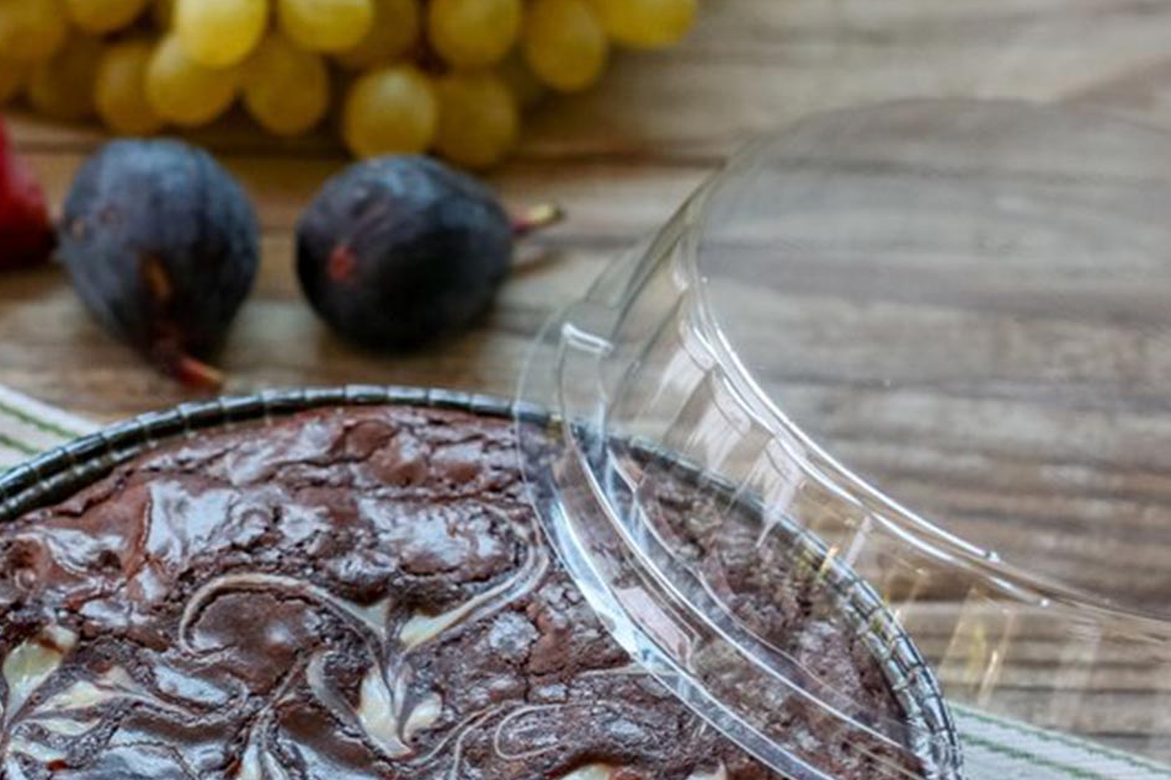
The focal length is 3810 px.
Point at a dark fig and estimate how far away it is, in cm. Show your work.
Location: (161, 251)
Edges: (124, 140), (207, 388)
Span in pixels = sqrt((207 - 124)^2 + (388 - 140)^2) = 262 px
Physical span ≈ 4.7 cm
Distance from the camera = focal length * physical span / span in pixels = 3810 * 4.7 / 262 = 68.3 cm
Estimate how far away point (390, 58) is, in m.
0.743
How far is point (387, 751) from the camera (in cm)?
57.8
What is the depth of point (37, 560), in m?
0.606
